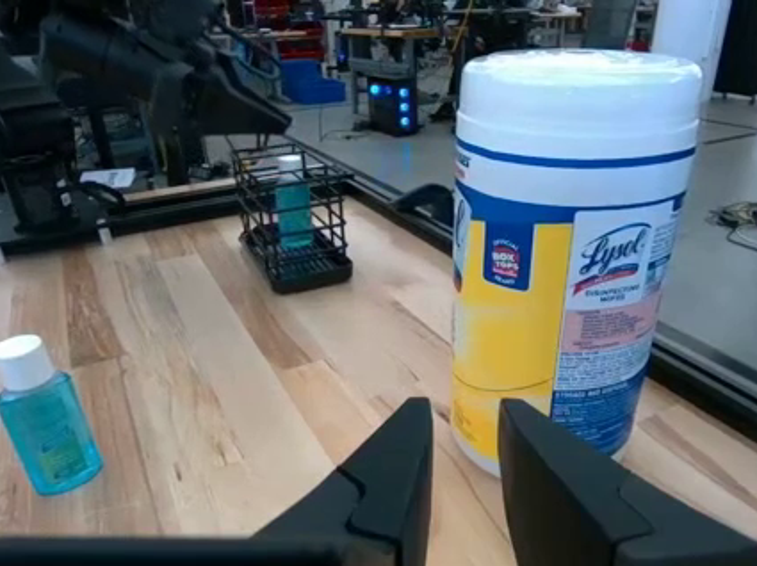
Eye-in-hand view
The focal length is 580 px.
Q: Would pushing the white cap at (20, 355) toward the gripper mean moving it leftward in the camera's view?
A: No.
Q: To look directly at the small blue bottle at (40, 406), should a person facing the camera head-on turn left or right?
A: Right.
